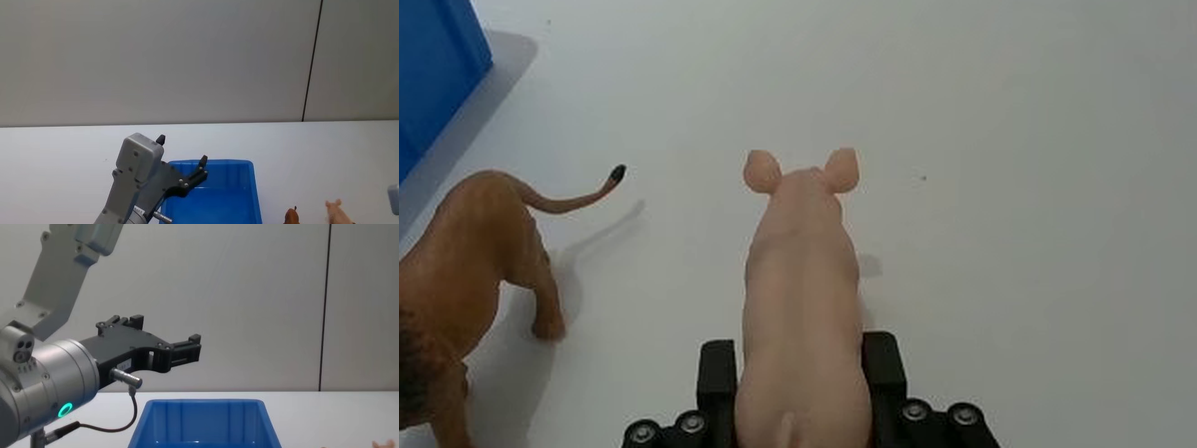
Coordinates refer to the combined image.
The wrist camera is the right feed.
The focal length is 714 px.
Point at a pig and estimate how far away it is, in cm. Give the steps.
Position in the image: (800, 287)
Opposite edges: (742, 324), (861, 324)
Apparent size = 861 − 742 = 119 px
Real size ≈ 2.7 cm
Distance from the camera = focal length × real size / apparent size = 714 × 2.7 / 119 = 16.2 cm
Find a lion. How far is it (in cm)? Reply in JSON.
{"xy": [422, 326], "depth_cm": 15.7}
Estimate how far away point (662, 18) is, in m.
0.320
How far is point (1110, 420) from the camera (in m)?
0.184
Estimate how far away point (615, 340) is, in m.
0.210
